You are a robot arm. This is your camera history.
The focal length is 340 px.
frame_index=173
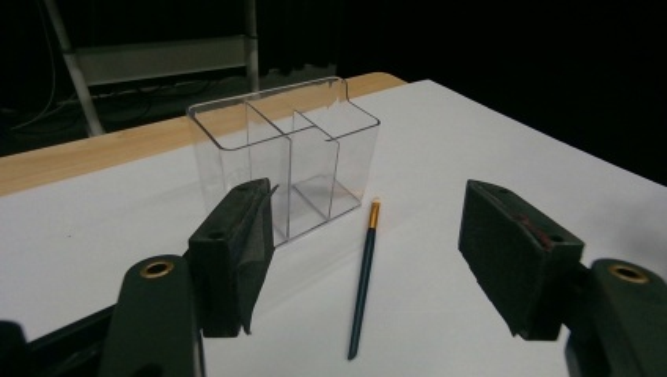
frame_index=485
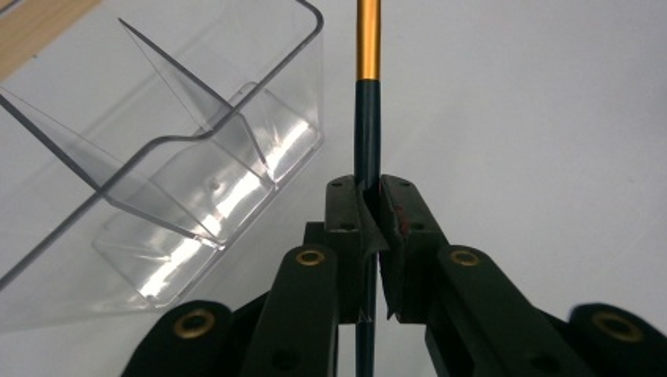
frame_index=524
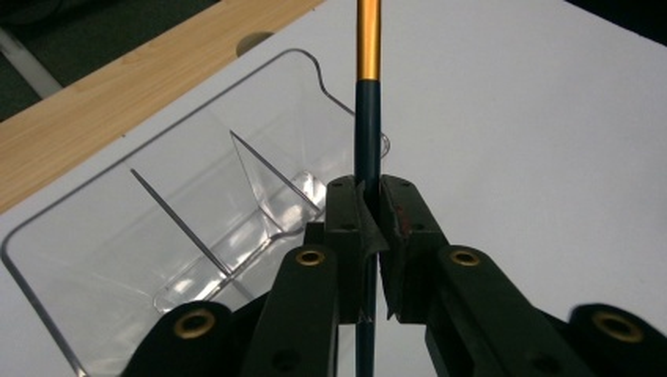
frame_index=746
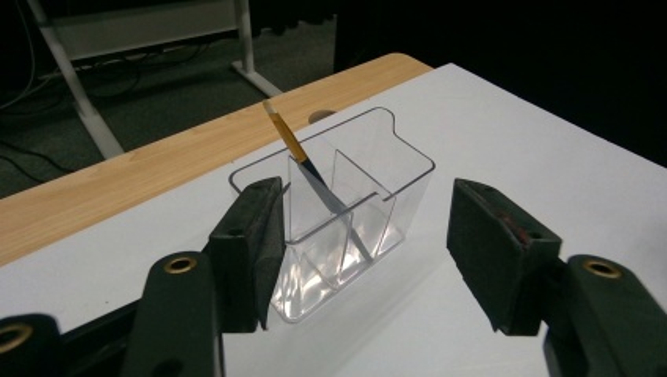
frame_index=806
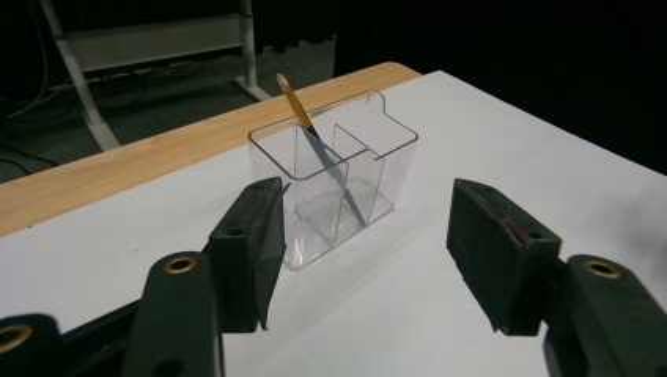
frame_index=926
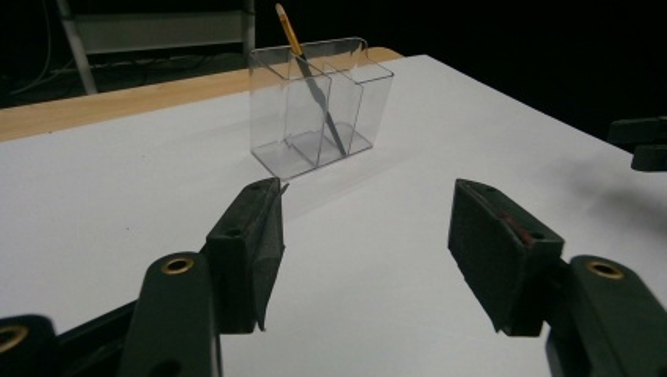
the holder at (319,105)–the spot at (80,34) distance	152.7 cm
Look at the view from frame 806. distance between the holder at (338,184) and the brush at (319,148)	3.5 cm
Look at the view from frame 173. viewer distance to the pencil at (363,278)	24.9 cm
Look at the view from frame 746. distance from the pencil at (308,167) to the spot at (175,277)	15.8 cm
